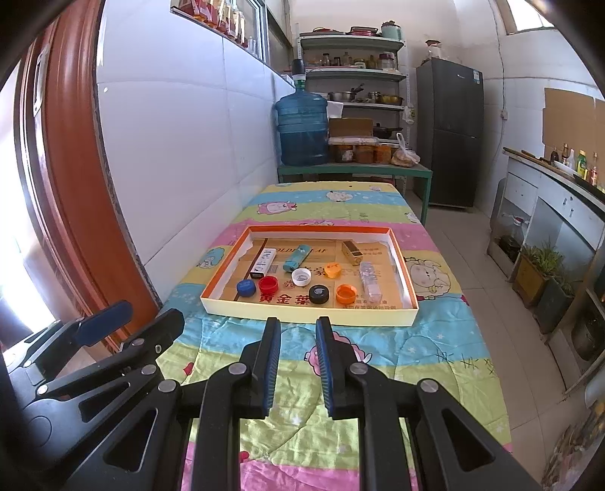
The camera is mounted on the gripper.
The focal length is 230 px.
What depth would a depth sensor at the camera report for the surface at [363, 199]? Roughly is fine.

In camera coordinates, the surface at [363, 199] has a depth of 694 mm.

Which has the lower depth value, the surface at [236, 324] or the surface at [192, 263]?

The nearer to the camera, of the surface at [236, 324] and the surface at [192, 263], is the surface at [236, 324].

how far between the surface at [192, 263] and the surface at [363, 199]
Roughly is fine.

Measured in 3D, the distance from the surface at [192, 263] to the surface at [363, 199] is 530 mm.

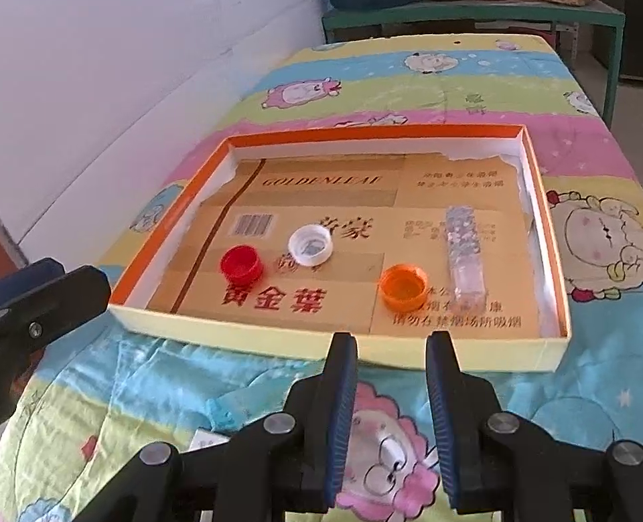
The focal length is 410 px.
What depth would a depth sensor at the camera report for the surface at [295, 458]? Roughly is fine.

In camera coordinates, the surface at [295, 458] has a depth of 75 mm.

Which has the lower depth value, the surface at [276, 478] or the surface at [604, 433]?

The nearer to the camera, of the surface at [276, 478] and the surface at [604, 433], is the surface at [276, 478].

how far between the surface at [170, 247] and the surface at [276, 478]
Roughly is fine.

Measured in 3D, the distance from the surface at [170, 247] to the surface at [276, 478] is 305 mm.

